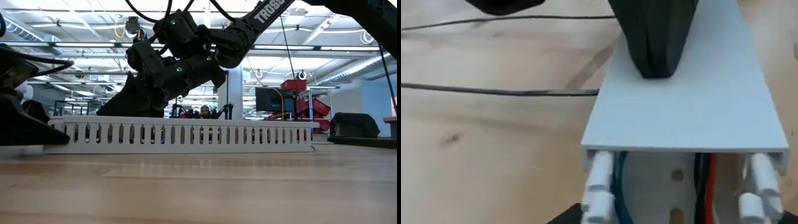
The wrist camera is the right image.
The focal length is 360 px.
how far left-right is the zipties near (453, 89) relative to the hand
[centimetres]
12.2 centimeters left, approximately.
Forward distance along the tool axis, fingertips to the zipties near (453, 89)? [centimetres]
Approximately 11.3 centimeters.
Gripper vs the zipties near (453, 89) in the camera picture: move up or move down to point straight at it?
Head up to aim at the zipties near (453, 89).
